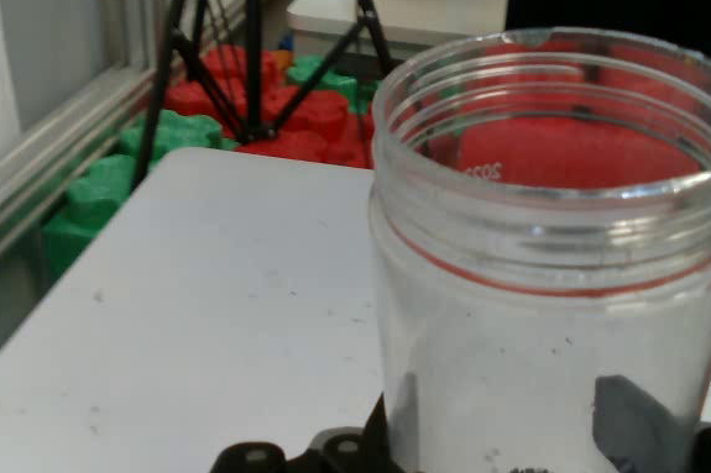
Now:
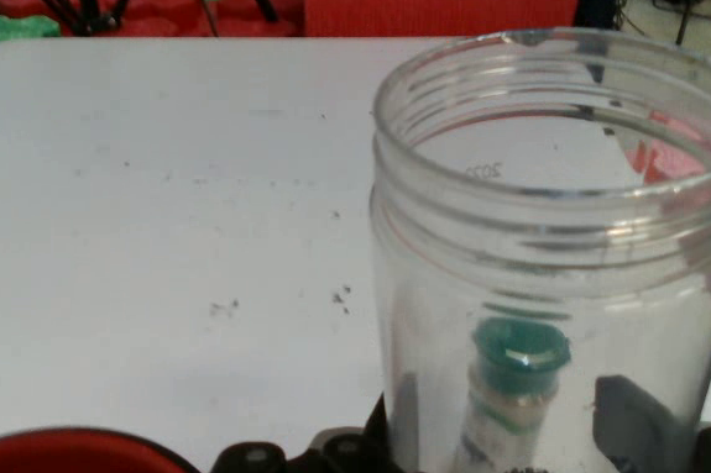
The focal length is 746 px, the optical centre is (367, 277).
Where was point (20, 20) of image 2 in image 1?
[188, 117]
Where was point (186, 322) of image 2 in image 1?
hidden
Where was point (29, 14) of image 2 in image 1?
[196, 112]
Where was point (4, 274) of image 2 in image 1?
[189, 393]
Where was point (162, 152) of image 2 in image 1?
[324, 284]
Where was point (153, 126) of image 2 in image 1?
[316, 256]
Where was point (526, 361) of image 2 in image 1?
moved
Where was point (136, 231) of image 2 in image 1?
[303, 365]
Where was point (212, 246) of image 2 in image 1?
[370, 391]
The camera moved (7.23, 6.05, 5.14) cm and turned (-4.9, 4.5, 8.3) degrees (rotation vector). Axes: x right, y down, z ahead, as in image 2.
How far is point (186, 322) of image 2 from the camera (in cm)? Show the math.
Same point in image 1: hidden, so can't triangulate
Depth ≈ 44.5 cm
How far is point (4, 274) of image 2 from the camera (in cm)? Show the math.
Same point in image 1: (189, 393)
Lens distortion: small
Without the rotation = (189, 393) rotated by (4.9, -4.5, -8.3) degrees = (143, 359)
Parallax in x = 143 - 4 = 139 px
Pixels from centre = 143 - 367 = -224 px
Depth = (focal length · move right - pixels from centre · move ahead) / parallax = (746 · 7.23 - (-224) · 5.14) / 139 = (5393.58 - (-1151.36)) / 139 = 6544.94 / 139 = 47.1 cm
